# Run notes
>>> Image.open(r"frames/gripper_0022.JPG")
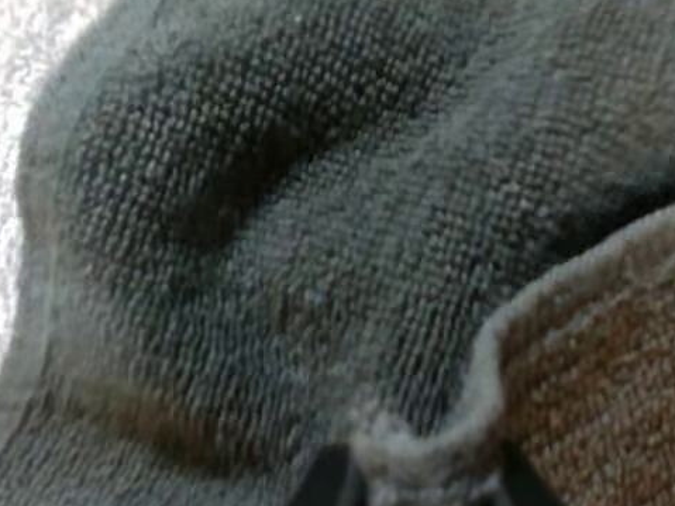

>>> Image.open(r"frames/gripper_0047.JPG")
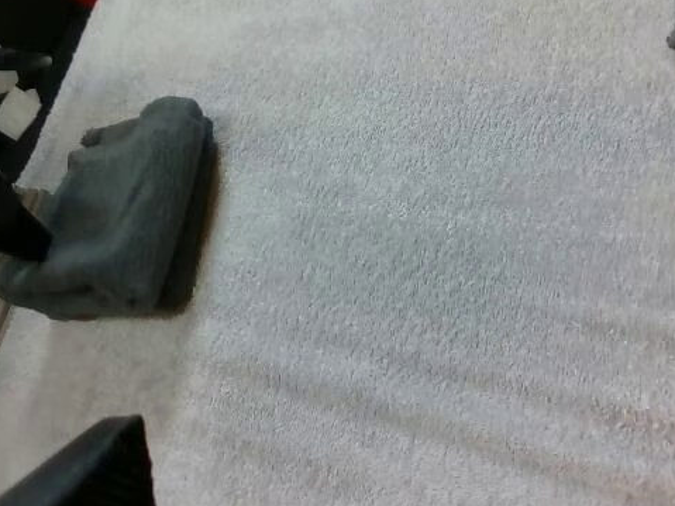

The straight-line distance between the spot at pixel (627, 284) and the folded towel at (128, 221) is 32.5cm.
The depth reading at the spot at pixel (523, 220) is 46.1cm.
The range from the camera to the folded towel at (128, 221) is 57.6cm.
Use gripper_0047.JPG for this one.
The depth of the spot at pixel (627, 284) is 41.2cm.
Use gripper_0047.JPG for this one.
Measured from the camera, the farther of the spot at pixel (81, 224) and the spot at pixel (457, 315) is the spot at pixel (81, 224).
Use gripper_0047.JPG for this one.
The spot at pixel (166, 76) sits 71.8cm from the camera.
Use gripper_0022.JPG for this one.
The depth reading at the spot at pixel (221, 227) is 15.1cm.
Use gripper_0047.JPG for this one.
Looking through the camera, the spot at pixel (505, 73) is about 50.7cm away.
